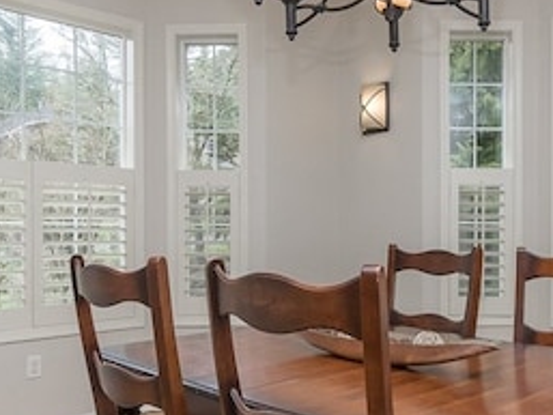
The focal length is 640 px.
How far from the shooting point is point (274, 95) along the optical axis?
4167mm

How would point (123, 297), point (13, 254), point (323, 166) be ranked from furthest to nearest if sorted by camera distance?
point (323, 166) > point (13, 254) > point (123, 297)

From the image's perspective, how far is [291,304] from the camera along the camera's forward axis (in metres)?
1.09

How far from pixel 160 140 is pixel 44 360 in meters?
1.44

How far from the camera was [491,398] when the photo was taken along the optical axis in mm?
1369

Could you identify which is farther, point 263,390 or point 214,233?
point 214,233

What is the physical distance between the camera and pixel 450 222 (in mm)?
3737

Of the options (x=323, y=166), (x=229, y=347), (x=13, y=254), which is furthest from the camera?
(x=323, y=166)

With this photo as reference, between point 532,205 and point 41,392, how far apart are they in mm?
3024

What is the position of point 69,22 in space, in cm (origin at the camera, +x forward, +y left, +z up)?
(399, 116, 106)

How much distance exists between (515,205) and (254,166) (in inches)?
64.1

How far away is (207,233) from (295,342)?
2040mm

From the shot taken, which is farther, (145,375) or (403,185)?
(403,185)

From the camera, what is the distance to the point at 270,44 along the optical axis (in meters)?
4.17

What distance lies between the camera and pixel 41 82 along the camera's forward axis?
3.91m

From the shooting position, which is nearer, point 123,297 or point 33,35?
point 123,297

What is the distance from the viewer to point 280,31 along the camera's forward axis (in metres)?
4.24

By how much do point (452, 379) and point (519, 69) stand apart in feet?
8.86

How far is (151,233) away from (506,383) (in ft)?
9.69

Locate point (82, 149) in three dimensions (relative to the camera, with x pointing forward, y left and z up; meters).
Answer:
(4.01, 1.11, 0.33)

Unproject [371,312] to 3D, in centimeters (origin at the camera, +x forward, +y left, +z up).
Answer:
(98, -15, -17)

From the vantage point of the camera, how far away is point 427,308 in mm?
3761

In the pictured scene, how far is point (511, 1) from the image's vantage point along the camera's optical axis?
3755 mm
